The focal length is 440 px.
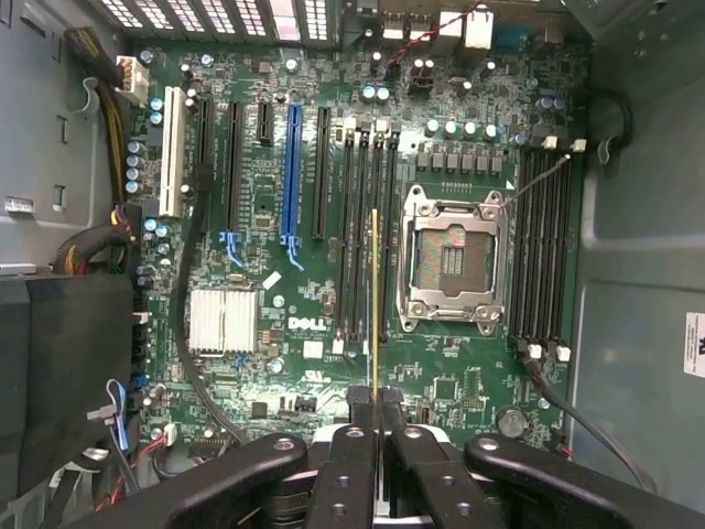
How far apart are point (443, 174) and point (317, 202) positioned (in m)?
0.091

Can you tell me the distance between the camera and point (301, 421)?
0.309 m

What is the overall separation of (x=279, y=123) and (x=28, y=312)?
0.190 metres

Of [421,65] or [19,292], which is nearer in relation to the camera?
[19,292]

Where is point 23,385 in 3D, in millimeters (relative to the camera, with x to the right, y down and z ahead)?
(-144, 51, 188)

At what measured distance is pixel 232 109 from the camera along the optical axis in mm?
297

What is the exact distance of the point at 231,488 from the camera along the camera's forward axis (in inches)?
3.38

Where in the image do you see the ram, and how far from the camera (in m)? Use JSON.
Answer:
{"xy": [388, 243], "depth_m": 0.306}

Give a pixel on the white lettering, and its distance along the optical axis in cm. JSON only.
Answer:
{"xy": [304, 322], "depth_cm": 30.7}

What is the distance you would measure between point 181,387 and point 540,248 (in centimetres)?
27.5

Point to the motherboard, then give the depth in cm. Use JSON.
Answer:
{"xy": [275, 266], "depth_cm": 30.6}

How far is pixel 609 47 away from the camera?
0.270 meters

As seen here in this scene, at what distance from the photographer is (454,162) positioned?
30.2cm

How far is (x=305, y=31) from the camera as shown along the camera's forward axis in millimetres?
280

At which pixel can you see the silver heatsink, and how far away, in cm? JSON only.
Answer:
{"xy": [224, 320], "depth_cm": 30.0}

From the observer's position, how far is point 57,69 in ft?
0.771

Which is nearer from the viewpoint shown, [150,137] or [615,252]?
[615,252]

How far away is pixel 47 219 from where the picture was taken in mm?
234

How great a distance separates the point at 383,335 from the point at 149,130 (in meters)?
0.215

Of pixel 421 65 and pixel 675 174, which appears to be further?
pixel 421 65

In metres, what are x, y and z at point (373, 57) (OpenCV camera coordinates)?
(0.015, -0.144, 0.292)

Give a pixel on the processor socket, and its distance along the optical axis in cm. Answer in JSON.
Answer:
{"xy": [453, 259], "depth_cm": 30.6}
